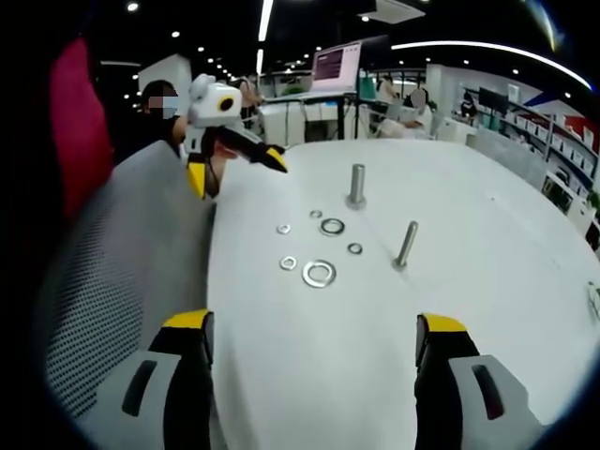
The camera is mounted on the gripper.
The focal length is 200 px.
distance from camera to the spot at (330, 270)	21.1 cm
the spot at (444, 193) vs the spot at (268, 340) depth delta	18.5 cm
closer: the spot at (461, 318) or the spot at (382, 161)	the spot at (461, 318)
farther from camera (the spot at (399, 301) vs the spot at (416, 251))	the spot at (416, 251)
